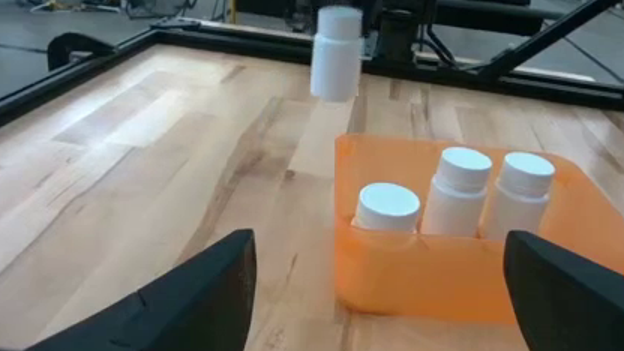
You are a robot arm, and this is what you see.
Q: to point at the translucent orange basket at pixel [405, 275] how must the gripper move in left right and up down
A rough figure will do.
A: 1 inch right and 4 inches down
Q: Can you tell how far the bottle at pixel [459, 182] is from the camera? A rough figure will do.
A: 13 inches
Q: Is the bottle at pixel [459, 182] left or right of the robot hand?
A: right
